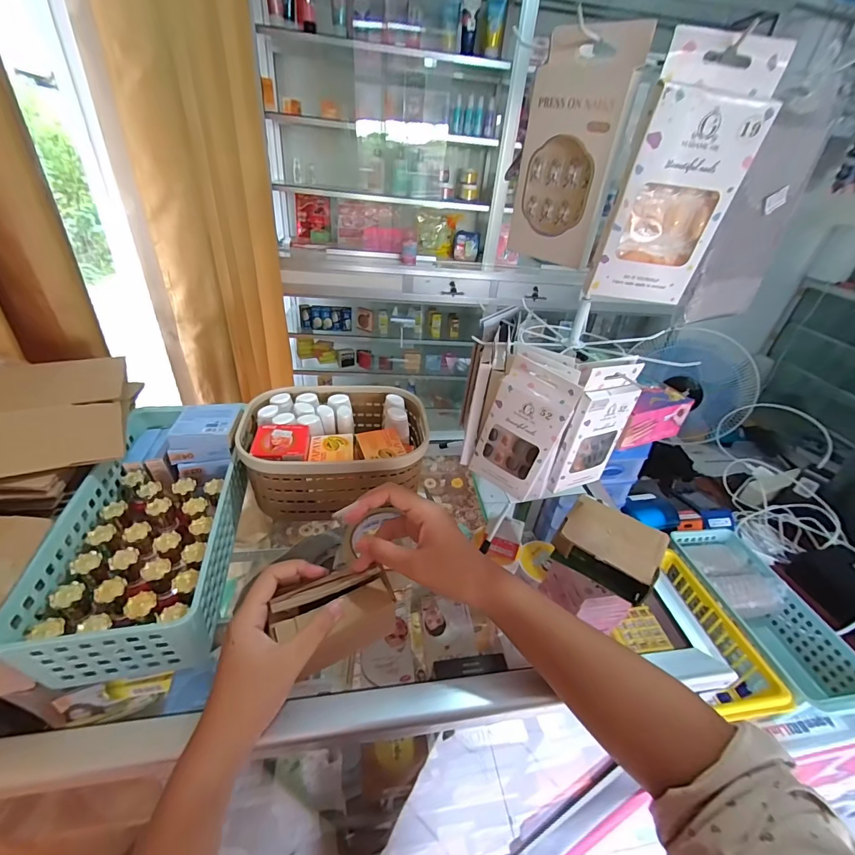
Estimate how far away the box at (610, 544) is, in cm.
44.6
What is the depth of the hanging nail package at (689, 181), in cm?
25.6
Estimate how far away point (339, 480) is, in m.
0.464
